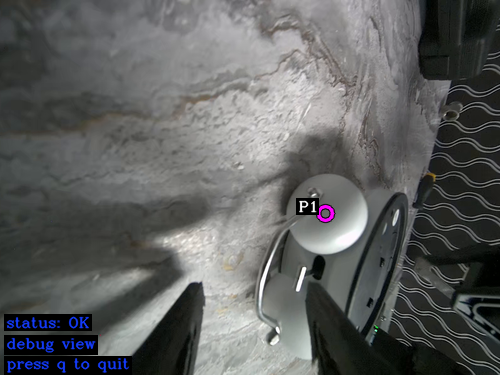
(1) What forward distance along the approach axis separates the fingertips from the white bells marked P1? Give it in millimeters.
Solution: 37 mm more.
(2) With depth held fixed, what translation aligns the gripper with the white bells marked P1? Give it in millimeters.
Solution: 40 mm right and 16 mm up in the gripper's own frame.
